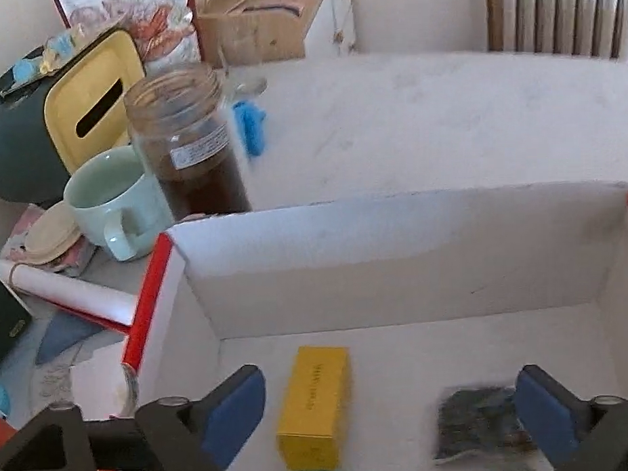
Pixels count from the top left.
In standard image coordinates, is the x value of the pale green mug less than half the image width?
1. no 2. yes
2.
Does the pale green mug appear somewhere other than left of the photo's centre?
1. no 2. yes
1.
